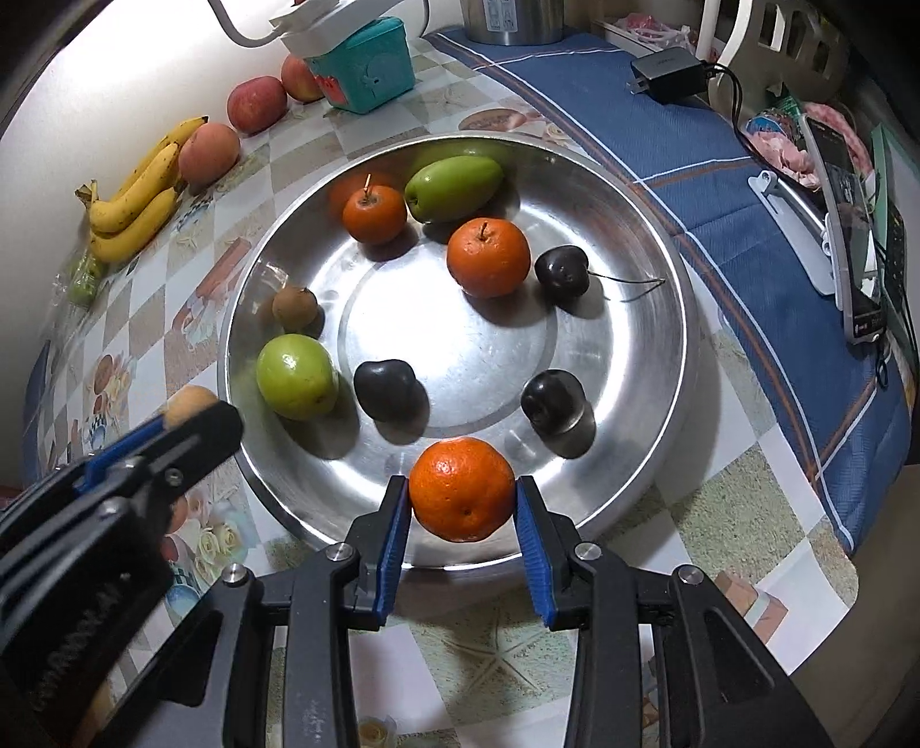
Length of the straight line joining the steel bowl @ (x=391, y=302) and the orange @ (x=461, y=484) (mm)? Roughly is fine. 116 mm.
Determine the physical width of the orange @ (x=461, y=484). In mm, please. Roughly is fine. 34 mm.
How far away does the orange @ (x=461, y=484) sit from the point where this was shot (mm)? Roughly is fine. 106 mm.
